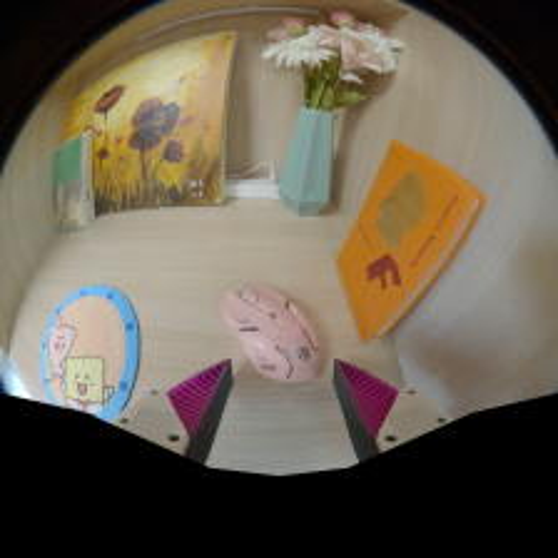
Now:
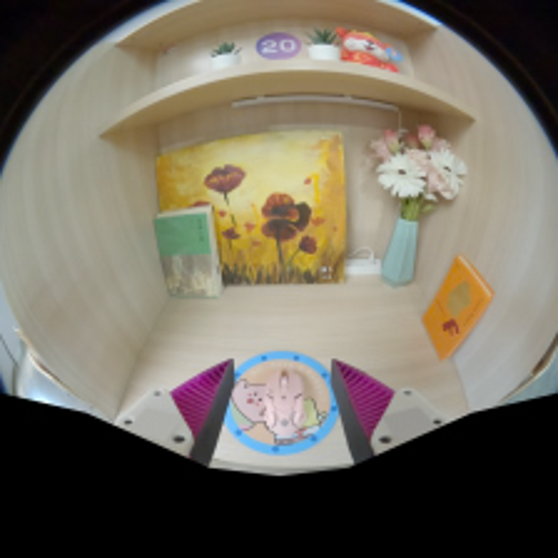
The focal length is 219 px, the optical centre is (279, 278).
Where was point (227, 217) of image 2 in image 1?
[102, 136]
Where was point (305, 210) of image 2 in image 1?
[173, 111]
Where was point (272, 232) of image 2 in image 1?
[137, 143]
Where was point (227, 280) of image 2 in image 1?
[99, 207]
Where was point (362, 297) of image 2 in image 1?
[242, 223]
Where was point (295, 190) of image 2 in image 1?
[166, 92]
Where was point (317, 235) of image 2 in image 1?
[185, 138]
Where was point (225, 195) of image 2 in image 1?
[105, 114]
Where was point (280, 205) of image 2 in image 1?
[148, 111]
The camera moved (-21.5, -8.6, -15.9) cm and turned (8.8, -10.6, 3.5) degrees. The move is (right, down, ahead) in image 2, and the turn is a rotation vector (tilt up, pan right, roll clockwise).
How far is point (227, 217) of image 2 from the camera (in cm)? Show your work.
Same point in image 1: (102, 136)
Lens distortion: too large to triangulate
Estimated depth ≈ 53.2 cm
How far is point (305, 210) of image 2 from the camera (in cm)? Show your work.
Same point in image 1: (173, 111)
Lens distortion: too large to triangulate
Estimated depth ≈ 50.4 cm
